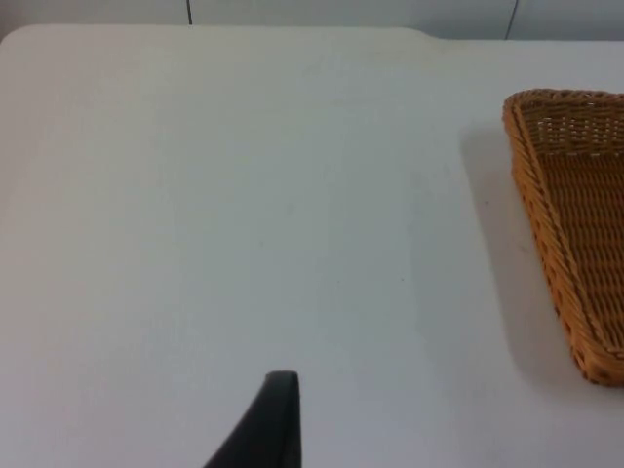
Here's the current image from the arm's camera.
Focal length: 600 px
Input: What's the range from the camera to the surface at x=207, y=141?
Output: 61 cm, roughly.
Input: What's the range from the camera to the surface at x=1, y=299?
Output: 47 cm, roughly.
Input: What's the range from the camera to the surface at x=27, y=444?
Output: 40 cm, roughly.
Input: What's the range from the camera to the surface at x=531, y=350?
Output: 46 cm, roughly.
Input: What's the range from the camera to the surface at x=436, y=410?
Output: 42 cm, roughly.
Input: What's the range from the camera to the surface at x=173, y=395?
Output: 42 cm, roughly.
